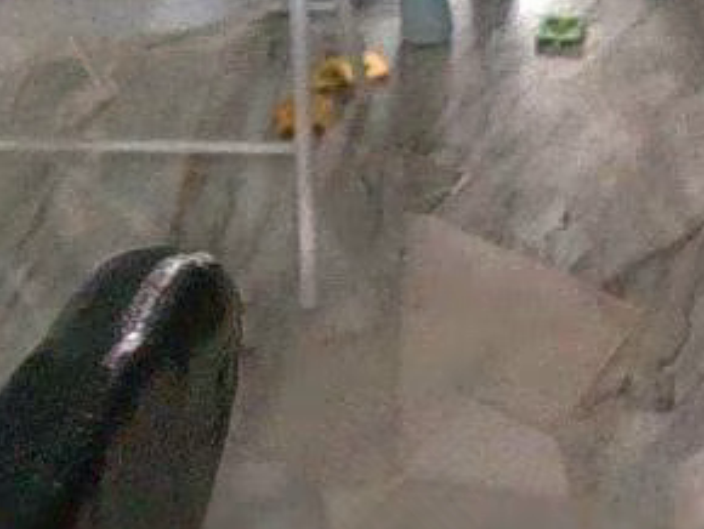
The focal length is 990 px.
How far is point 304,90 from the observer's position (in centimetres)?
108.1

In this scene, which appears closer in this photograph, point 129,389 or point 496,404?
point 129,389

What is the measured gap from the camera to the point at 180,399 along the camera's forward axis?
0.09 metres

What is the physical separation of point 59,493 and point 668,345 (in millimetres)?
1043

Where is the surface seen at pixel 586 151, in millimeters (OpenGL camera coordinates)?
(311, 150, -1284)

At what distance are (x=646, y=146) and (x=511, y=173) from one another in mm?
188

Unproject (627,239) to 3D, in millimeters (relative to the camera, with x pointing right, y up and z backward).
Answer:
(332, 31, -1162)

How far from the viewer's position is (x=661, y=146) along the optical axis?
127.3cm

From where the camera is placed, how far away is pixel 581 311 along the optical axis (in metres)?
1.09

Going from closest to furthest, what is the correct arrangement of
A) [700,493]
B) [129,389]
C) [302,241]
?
[129,389], [700,493], [302,241]

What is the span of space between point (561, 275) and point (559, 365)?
0.435ft

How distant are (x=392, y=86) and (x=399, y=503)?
2.250 feet

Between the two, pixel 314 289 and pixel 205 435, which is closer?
pixel 205 435

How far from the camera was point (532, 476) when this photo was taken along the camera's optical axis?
96.2 cm

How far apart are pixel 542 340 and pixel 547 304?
0.05 meters

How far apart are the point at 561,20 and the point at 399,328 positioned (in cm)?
65.6

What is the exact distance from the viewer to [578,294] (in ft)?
3.64

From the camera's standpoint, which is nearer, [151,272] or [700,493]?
[151,272]

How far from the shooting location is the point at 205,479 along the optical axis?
9.8 centimetres

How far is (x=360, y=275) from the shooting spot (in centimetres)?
117.7

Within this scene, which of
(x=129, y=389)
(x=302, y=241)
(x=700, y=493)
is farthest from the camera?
(x=302, y=241)

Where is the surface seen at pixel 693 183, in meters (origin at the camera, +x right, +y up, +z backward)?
(0.434, 0.104, -1.215)

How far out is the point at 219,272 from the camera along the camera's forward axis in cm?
10.3
